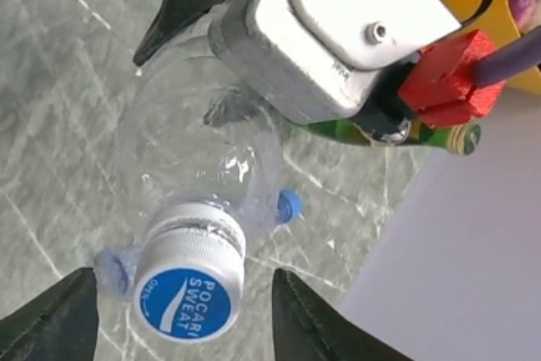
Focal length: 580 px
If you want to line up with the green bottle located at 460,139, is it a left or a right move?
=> right
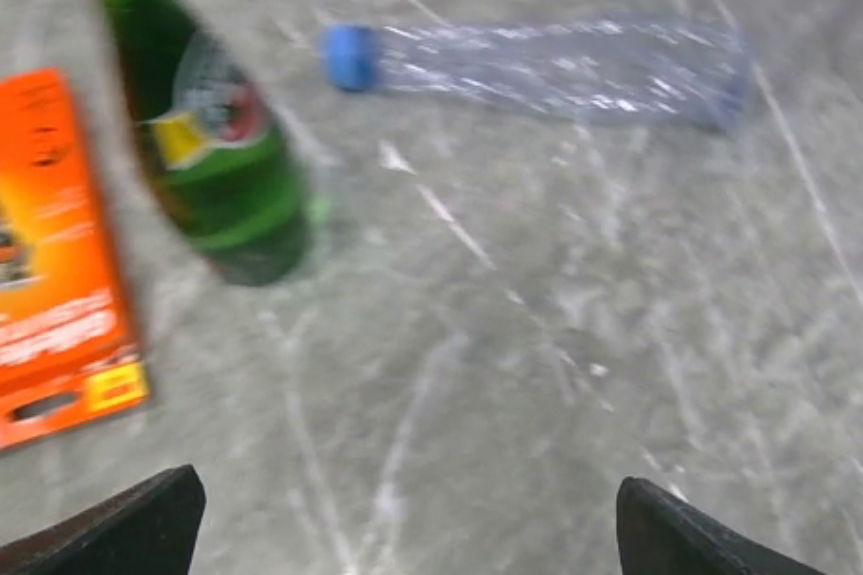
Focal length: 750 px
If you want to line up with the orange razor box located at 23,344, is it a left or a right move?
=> left
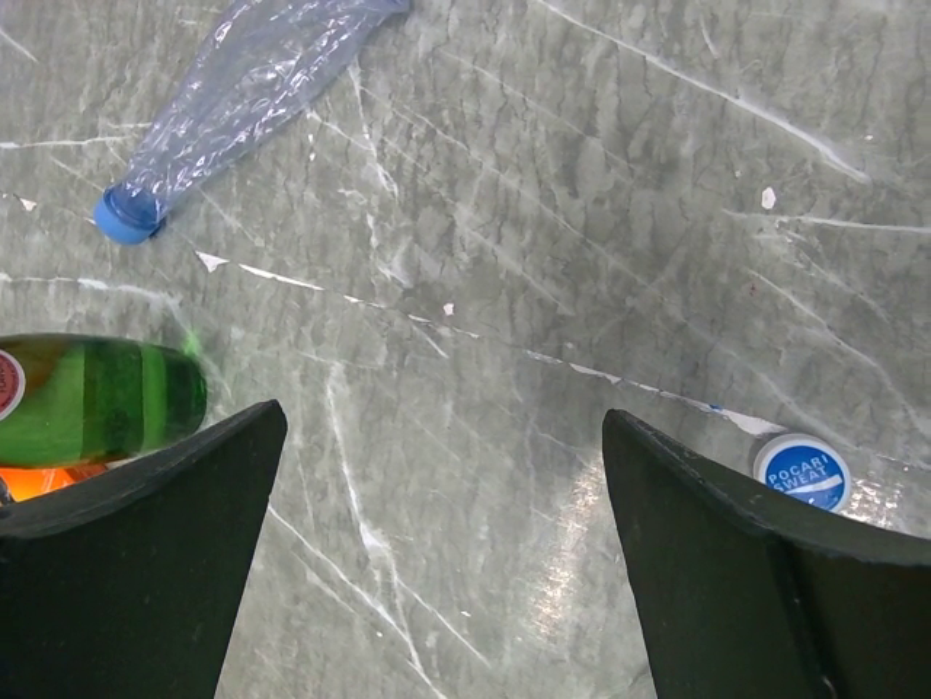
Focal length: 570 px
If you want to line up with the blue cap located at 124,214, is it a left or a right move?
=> left
